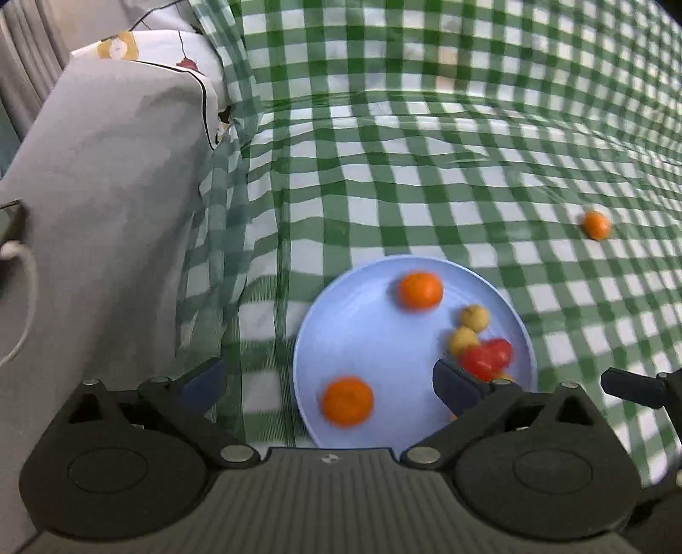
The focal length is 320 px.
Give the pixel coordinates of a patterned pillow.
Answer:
(149, 51)

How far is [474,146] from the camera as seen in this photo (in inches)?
15.10

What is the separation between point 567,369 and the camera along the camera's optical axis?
0.230m

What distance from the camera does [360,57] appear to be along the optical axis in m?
0.394

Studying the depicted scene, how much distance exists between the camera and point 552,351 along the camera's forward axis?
0.792 feet

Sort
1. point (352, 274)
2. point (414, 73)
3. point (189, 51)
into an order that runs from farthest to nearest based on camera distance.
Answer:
1. point (414, 73)
2. point (189, 51)
3. point (352, 274)

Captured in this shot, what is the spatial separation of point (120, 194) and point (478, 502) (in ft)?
0.902

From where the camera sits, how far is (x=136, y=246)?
0.712ft

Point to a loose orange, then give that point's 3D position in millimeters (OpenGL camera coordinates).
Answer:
[597,225], at (337, 75, -292)

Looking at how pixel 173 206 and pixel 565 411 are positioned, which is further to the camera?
pixel 173 206

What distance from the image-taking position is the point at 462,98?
43.5 cm

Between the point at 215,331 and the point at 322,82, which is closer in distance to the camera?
the point at 215,331

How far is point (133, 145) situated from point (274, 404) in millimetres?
251

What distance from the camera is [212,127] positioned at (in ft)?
1.200

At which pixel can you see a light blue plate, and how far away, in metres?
(384, 341), 0.251 metres

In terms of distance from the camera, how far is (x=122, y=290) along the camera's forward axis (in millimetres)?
198

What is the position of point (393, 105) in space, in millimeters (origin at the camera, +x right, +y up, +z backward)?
(96, 277, -429)

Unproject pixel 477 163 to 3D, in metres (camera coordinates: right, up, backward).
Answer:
(0.191, 0.159, -0.363)

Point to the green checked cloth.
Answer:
[426,171]

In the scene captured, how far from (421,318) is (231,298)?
0.528ft

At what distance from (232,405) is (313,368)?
0.070m
